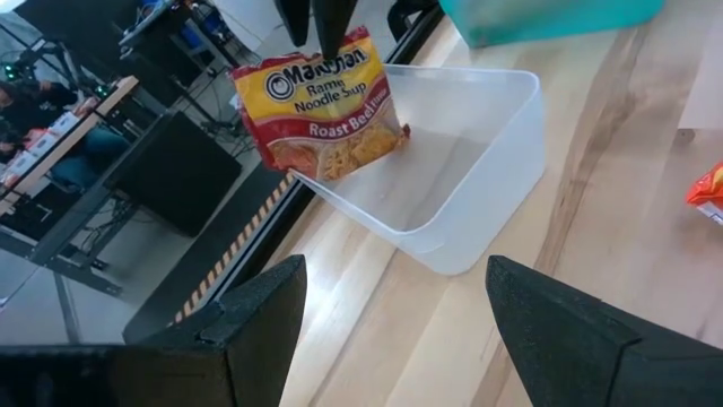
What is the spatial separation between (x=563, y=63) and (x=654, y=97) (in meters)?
0.083

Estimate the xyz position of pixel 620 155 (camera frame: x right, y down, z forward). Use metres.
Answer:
(0.158, -0.032, 0.224)

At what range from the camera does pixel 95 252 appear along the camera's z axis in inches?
101.58

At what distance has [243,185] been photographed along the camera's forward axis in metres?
2.418

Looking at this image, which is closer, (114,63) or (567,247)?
(567,247)

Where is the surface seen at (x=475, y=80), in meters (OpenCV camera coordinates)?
(0.077, -0.088, 0.255)

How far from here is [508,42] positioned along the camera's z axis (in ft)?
1.163

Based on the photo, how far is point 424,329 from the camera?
0.226 metres

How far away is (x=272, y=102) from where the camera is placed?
10.80 inches

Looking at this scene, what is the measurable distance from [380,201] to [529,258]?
0.444ft

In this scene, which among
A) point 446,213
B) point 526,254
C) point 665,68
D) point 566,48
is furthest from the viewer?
point 566,48

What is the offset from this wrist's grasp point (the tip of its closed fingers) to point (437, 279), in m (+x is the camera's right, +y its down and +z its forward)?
(0.038, 0.029, 0.132)

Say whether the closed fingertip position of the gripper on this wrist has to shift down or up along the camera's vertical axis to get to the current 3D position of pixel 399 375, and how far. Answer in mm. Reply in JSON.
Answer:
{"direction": "down", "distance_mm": 81}

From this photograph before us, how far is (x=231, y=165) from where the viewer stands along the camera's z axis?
249.1cm

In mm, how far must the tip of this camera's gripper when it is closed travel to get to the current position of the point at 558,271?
137

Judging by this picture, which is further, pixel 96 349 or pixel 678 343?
pixel 678 343

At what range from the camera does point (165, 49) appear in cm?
313.9

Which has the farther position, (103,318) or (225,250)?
(103,318)

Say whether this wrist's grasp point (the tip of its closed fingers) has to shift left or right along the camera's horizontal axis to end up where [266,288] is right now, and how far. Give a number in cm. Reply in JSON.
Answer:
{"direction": "left", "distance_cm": 3.2}

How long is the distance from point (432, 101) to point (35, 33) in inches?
129.91

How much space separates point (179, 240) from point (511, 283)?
271.9cm

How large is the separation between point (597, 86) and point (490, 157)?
13.7 cm

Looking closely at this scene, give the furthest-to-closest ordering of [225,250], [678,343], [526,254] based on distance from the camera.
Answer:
[225,250] → [526,254] → [678,343]

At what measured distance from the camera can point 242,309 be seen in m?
0.071

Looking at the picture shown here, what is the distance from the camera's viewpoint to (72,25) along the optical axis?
249.5 cm

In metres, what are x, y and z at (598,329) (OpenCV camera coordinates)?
(0.041, 0.021, 0.063)

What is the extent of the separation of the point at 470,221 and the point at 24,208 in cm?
287.3
